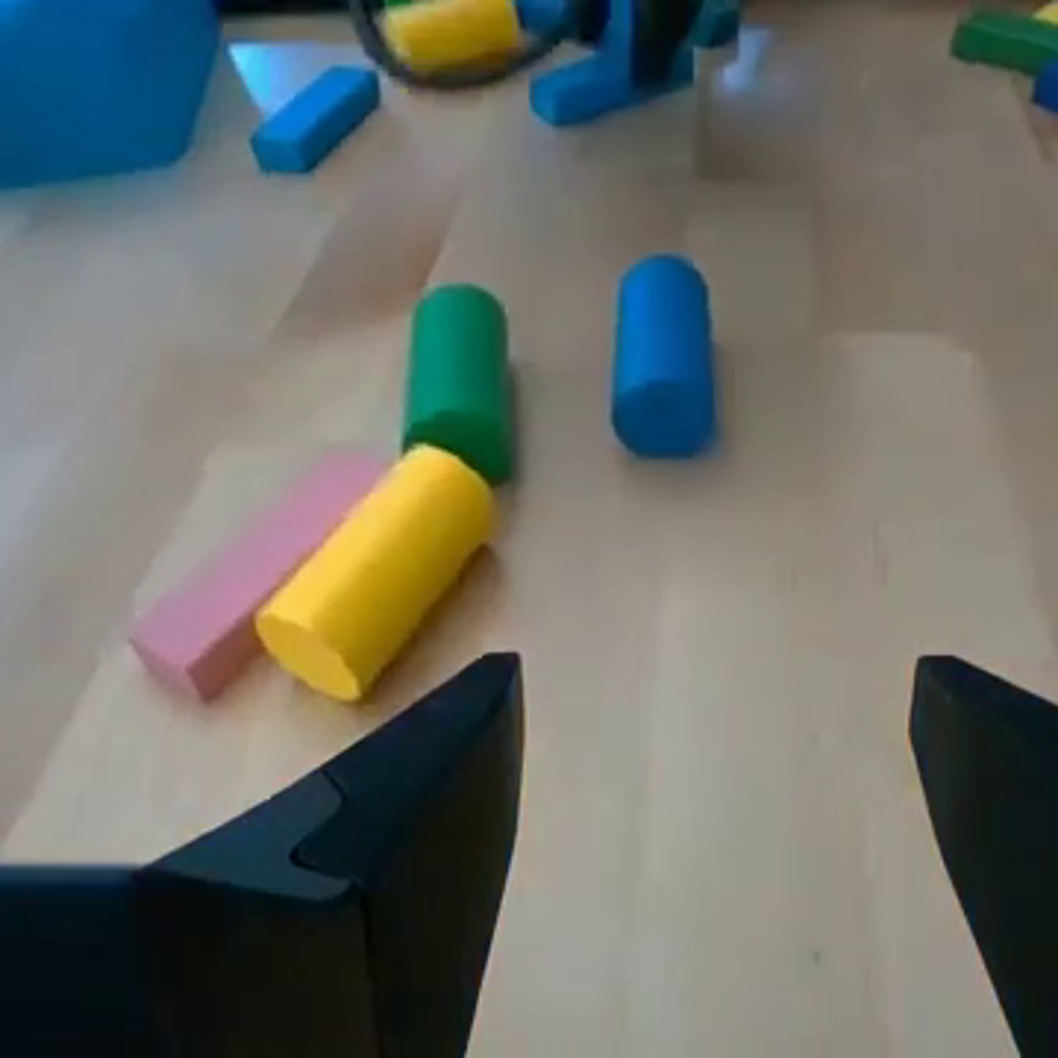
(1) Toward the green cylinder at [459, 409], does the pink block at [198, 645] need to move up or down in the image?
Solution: Up
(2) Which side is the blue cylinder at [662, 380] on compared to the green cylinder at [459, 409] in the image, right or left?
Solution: Right
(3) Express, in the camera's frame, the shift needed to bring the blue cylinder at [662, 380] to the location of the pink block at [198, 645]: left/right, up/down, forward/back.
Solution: 11.2 cm left / 6.8 cm down / 3.2 cm back
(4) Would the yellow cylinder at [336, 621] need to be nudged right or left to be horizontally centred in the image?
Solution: Right
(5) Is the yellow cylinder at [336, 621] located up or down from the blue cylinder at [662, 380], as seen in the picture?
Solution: Down
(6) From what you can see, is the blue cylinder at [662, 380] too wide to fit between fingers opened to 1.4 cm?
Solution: Yes
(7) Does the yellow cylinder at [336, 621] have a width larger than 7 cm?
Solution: No
